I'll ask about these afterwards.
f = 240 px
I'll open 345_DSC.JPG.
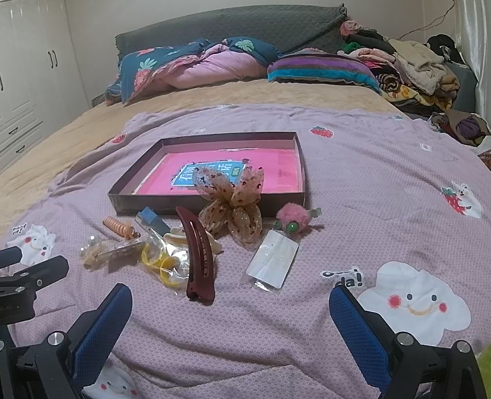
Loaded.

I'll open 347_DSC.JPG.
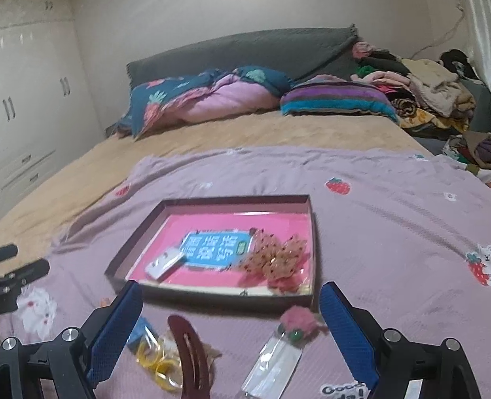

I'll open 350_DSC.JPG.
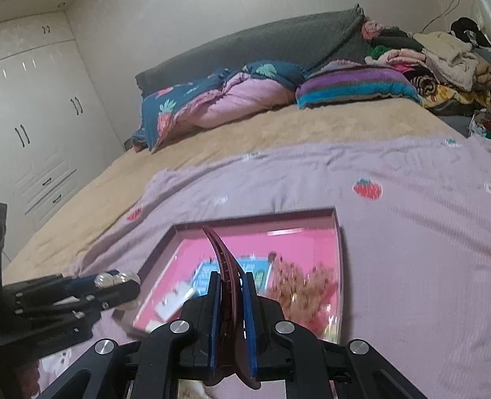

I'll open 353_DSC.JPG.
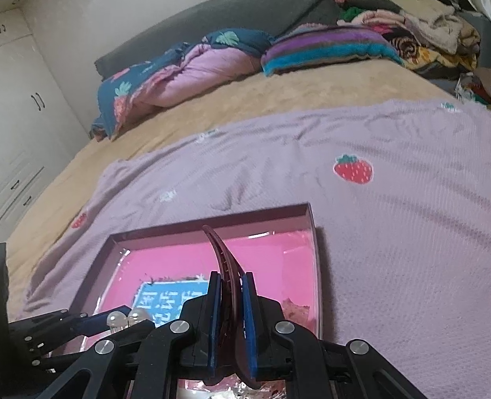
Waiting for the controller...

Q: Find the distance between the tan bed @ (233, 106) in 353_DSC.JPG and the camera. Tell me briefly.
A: 76.2 cm, roughly.
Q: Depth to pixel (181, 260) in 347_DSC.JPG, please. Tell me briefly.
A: That's 37.9 cm.
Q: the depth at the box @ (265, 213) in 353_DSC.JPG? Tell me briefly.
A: Its depth is about 27.5 cm.
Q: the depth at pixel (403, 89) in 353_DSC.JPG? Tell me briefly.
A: About 51.6 cm from the camera.
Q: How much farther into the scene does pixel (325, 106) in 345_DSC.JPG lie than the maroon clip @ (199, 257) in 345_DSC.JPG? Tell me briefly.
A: Something like 55.3 cm.
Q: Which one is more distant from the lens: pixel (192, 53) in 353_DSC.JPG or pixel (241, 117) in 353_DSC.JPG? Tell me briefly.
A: Pixel (192, 53) in 353_DSC.JPG is deeper.
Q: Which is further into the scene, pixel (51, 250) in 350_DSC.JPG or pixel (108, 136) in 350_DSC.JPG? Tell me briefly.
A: Farther: pixel (108, 136) in 350_DSC.JPG
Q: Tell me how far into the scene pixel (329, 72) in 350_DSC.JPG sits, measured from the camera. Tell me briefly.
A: Estimated at 105.2 cm.
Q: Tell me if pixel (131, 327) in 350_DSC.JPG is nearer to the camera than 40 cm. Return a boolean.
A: True
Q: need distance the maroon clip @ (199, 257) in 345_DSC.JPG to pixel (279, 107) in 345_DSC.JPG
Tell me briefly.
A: They're about 64.4 cm apart.
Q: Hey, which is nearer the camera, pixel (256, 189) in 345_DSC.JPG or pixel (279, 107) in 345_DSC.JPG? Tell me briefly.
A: That's pixel (256, 189) in 345_DSC.JPG.
